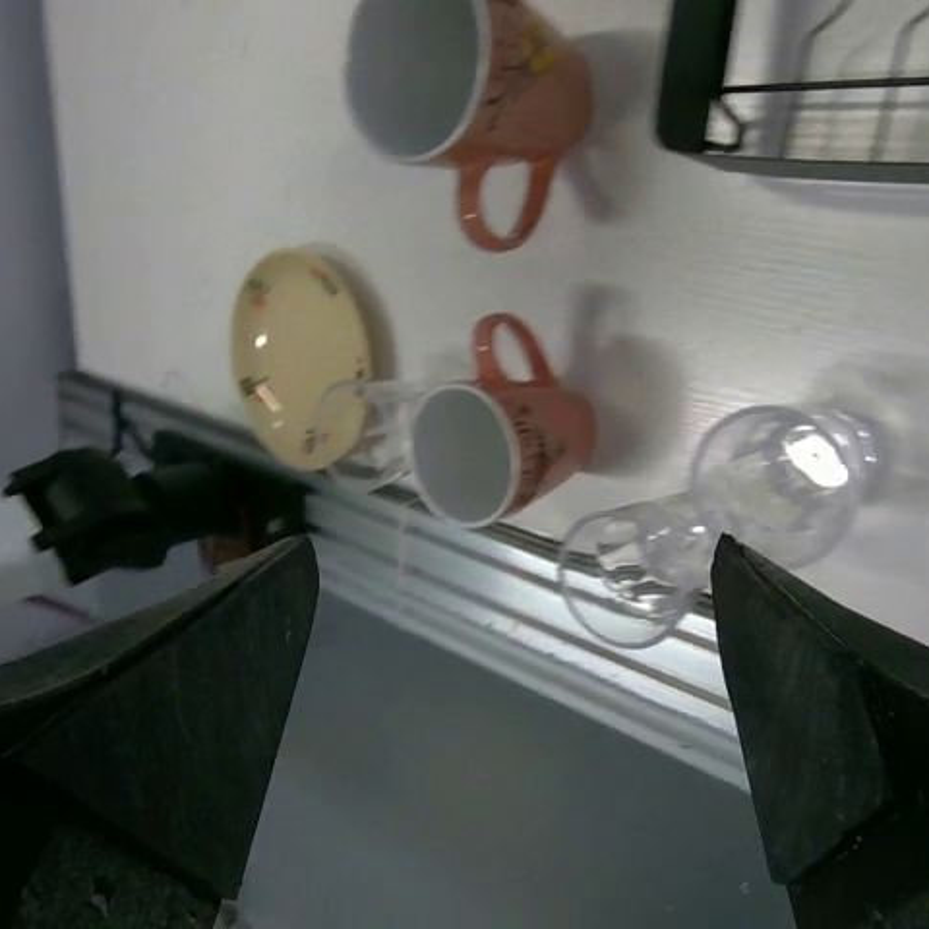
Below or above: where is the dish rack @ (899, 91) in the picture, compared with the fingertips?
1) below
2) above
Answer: 2
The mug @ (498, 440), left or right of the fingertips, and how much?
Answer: 0.015 m left
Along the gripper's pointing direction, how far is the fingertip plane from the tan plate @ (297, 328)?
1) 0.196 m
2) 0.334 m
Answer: 2
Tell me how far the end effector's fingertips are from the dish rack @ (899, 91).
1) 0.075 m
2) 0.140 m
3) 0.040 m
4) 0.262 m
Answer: 4
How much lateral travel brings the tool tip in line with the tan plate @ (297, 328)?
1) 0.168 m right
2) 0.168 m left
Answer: 2
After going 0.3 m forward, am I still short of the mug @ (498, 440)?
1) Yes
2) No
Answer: 2
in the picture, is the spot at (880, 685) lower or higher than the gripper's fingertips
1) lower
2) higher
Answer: 1
